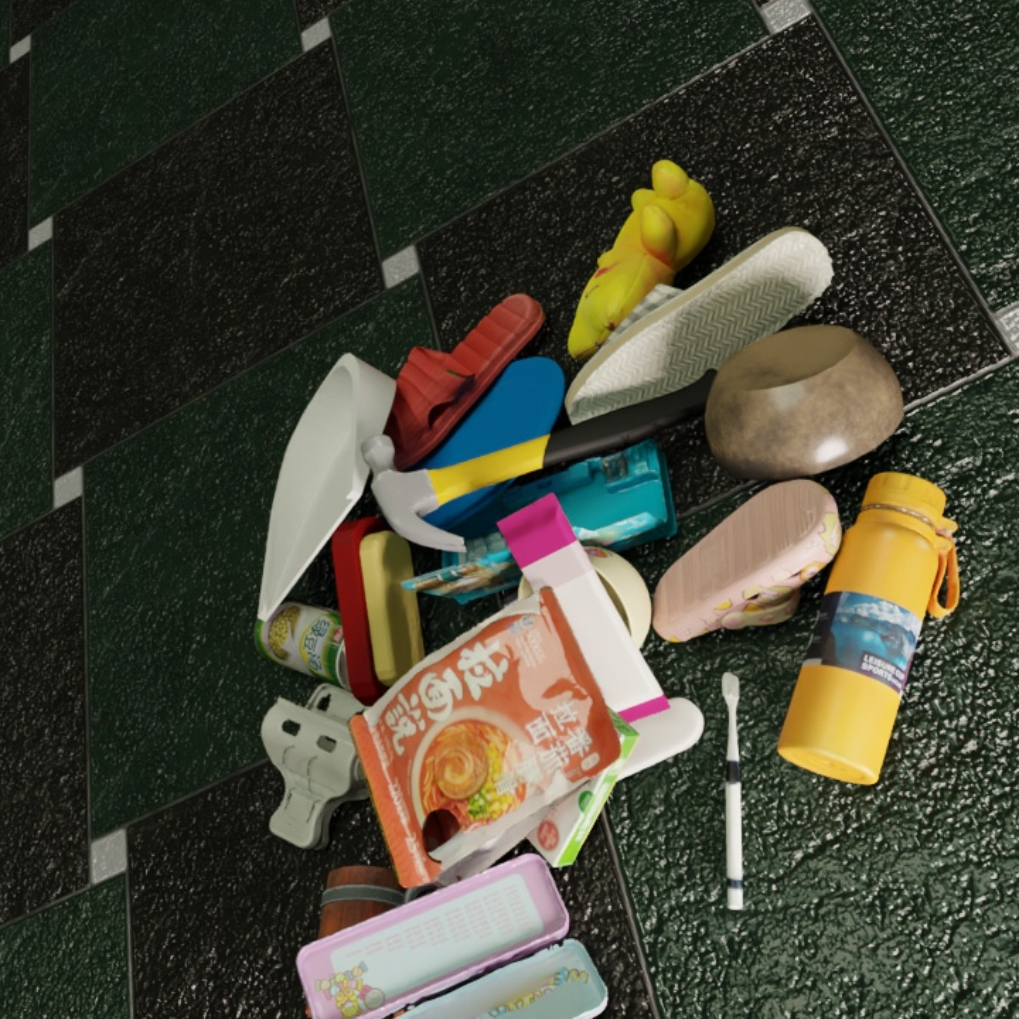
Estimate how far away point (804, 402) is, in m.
1.034
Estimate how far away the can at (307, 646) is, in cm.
124.4
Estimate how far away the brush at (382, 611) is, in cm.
118.5
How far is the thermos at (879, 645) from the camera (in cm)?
99.2
